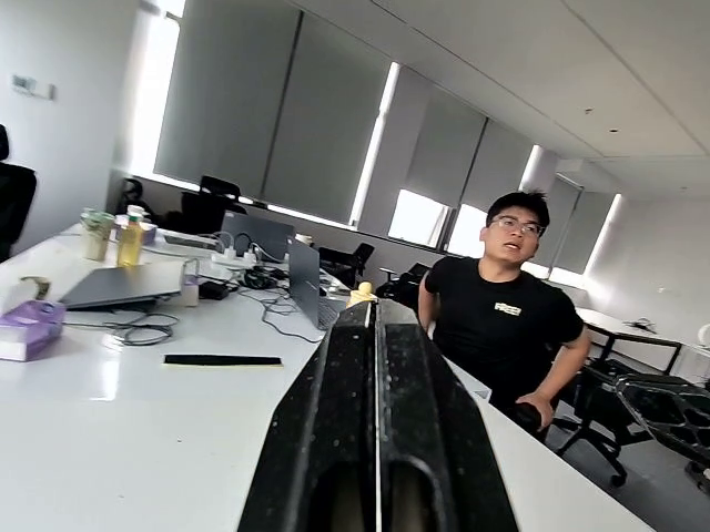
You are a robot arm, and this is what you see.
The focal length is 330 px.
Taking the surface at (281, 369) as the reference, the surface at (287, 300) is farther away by 476 mm.
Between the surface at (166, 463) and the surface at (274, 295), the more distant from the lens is the surface at (274, 295).
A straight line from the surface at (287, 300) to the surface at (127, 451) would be 791 mm long.
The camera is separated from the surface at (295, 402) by 61 mm.
